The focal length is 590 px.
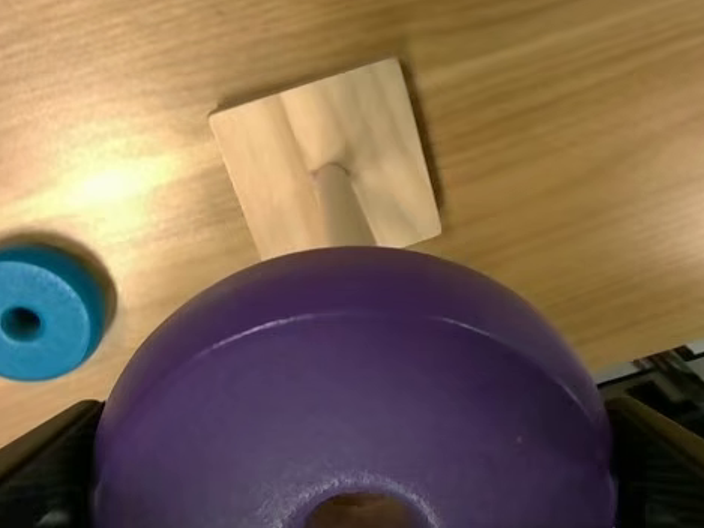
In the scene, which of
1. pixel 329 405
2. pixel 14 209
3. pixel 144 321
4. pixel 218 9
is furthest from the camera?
pixel 144 321

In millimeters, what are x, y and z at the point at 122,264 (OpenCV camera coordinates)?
(-110, 0, 282)

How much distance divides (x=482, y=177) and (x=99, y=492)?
24.1 centimetres

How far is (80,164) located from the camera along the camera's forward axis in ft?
0.857

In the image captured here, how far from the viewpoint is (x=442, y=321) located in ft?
0.239

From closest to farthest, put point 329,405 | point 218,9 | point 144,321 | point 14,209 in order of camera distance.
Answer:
1. point 329,405
2. point 218,9
3. point 14,209
4. point 144,321

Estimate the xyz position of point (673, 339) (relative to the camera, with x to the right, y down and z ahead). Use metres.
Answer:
(0.184, 0.043, 0.337)

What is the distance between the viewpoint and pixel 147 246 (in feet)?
0.918

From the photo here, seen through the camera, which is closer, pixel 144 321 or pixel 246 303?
pixel 246 303

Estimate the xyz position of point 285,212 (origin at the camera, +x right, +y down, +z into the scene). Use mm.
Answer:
(-30, -23, 263)

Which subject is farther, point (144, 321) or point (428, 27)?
point (144, 321)

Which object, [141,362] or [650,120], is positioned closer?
[141,362]

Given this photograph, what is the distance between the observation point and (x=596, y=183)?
295 millimetres

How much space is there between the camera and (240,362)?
2.87 inches

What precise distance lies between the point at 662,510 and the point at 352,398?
3.8 cm

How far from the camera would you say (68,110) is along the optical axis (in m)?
0.252

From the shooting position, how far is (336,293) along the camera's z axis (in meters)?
0.075

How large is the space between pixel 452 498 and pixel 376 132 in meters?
0.195

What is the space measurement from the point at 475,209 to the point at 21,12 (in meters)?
0.219

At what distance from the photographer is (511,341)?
0.075 m

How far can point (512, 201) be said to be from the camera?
0.293m

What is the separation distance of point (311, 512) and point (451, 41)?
228mm

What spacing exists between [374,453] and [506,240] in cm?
23.9
